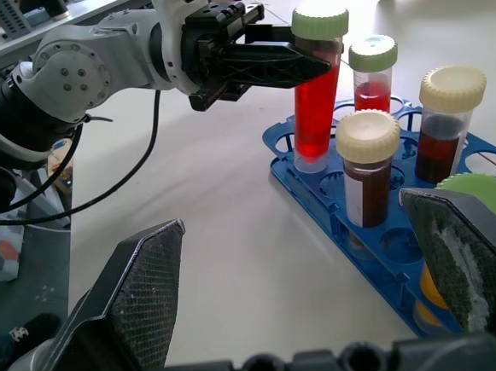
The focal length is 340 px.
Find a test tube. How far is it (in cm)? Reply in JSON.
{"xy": [452, 89], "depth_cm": 18.8}
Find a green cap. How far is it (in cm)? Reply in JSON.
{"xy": [373, 55], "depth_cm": 22.2}
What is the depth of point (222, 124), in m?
0.40
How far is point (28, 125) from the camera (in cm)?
25.9
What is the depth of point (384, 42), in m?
0.23
